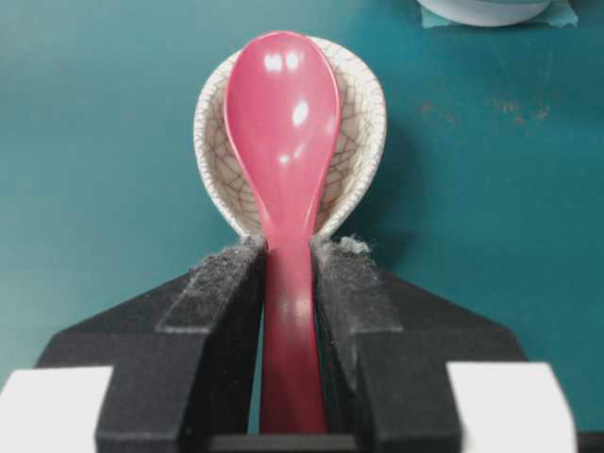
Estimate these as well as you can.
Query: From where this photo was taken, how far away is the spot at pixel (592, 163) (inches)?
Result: The spot at pixel (592, 163) sits about 8.6 inches away.
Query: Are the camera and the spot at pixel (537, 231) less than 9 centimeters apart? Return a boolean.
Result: False
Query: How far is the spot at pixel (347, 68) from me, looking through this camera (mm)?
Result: The camera is 208 millimeters from the spot at pixel (347, 68).
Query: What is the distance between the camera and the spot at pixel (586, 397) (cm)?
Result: Around 17.2 centimeters.
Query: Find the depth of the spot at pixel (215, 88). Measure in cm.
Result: I'd say 20.4 centimeters.
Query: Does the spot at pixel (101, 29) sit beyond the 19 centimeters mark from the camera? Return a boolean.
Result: True
